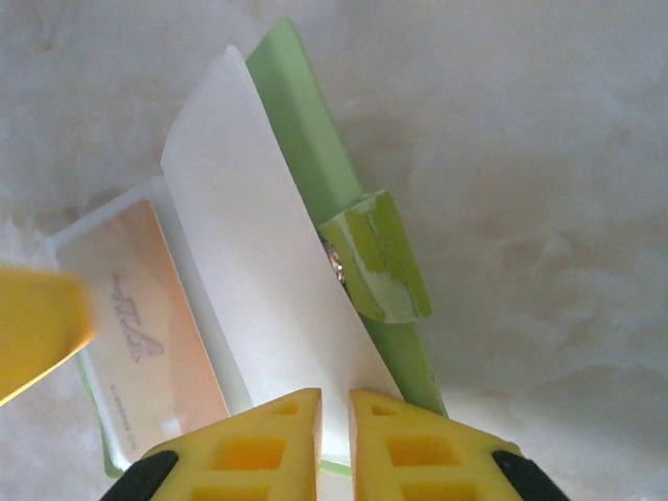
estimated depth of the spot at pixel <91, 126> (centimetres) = 15.9
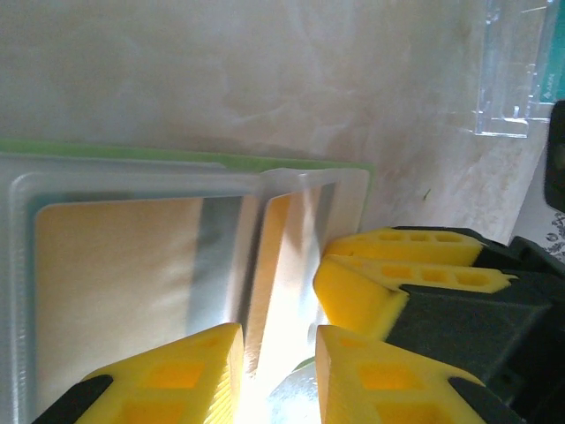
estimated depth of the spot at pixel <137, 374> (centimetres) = 6.4
